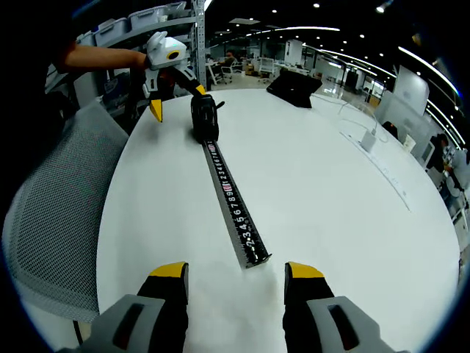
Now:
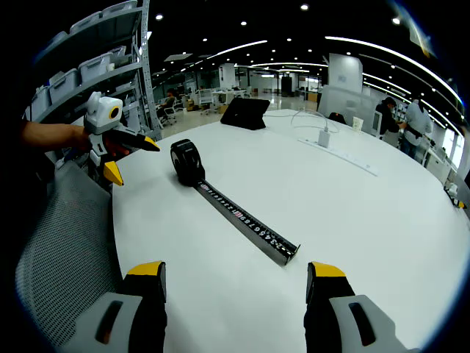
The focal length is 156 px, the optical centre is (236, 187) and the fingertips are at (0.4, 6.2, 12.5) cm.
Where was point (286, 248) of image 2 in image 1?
[256, 249]
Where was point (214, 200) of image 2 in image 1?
[212, 164]
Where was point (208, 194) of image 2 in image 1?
[210, 156]
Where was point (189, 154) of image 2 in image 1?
[204, 110]
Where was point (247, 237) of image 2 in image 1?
[224, 218]
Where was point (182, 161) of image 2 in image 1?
[197, 116]
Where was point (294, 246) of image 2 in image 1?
[266, 252]
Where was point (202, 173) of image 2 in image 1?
[215, 133]
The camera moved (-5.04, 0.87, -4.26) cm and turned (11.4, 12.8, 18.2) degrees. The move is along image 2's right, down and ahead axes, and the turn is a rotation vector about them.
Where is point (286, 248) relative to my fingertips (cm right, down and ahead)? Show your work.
In image 1: (256, 249)
Lens distortion: too large to triangulate
Estimated depth ≈ 17.5 cm
Right of the camera ≈ 6.2 cm
Down from the camera ≈ 7.4 cm
Offset = (right, down, depth) - fingertips = (6.2, 7.4, 17.5) - (0.4, 6.2, 12.5) = (5.8, 1.2, 5.0) cm
Would the fingertips close on that exact spot? no
